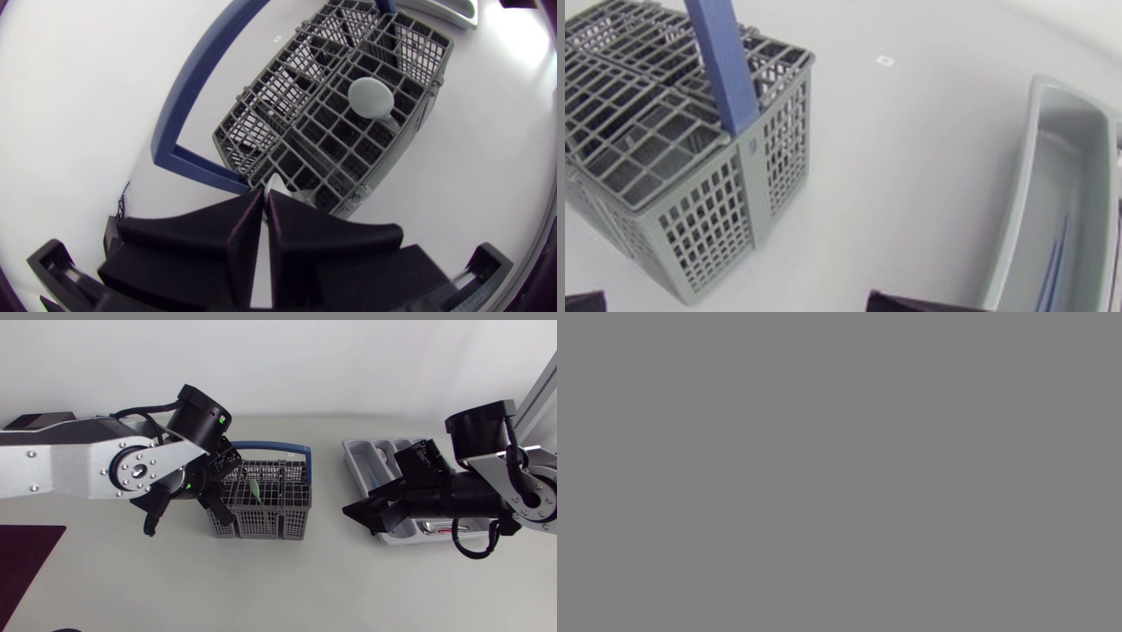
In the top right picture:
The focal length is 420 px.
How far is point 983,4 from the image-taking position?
1.971 ft

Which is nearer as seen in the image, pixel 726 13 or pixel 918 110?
pixel 726 13

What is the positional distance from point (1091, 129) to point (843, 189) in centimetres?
27.6

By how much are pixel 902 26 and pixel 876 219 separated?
289 millimetres

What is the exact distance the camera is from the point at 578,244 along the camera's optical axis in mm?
323

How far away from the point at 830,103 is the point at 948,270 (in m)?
0.210

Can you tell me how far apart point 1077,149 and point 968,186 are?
0.460 feet

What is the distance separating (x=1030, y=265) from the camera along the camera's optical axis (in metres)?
0.337

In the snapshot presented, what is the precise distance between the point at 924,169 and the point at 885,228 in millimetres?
77

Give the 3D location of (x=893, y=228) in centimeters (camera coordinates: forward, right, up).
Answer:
(36.6, 4.5, -6.3)

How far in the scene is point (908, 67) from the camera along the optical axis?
492 mm

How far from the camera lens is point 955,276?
1.126 feet

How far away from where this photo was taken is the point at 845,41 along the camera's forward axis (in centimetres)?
51.3

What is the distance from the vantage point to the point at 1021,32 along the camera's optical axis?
567 mm

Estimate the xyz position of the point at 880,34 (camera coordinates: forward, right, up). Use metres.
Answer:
(0.526, 0.052, 0.157)

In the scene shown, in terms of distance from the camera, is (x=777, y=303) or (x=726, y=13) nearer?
(x=726, y=13)

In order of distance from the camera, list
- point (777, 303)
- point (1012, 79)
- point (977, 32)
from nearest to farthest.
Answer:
point (777, 303) < point (1012, 79) < point (977, 32)

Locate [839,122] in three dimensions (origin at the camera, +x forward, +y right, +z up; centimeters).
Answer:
(43.1, -0.3, 3.5)

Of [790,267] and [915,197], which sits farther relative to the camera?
[915,197]

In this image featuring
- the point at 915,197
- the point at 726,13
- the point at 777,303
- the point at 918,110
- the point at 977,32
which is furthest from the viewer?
the point at 977,32

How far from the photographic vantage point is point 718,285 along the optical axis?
0.317 meters

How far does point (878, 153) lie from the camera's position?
41.1 cm

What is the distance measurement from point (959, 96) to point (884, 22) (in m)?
0.150
